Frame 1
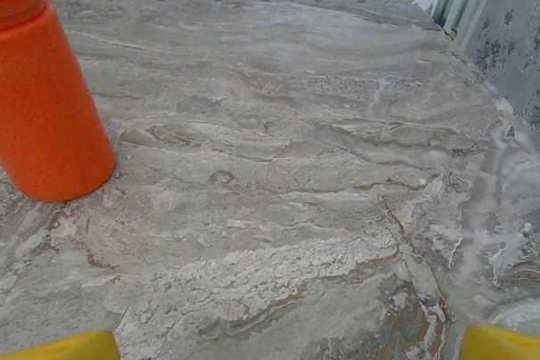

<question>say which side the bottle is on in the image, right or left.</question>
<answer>left</answer>
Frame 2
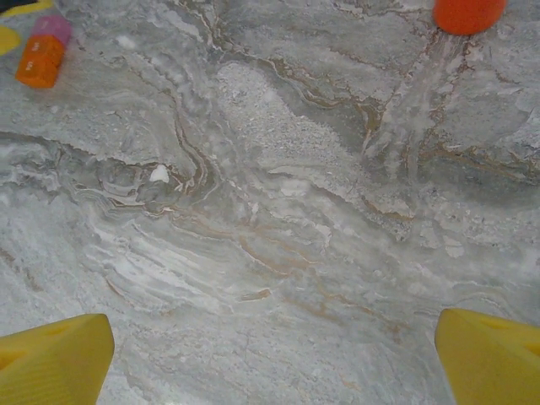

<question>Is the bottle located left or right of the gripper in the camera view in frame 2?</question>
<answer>right</answer>
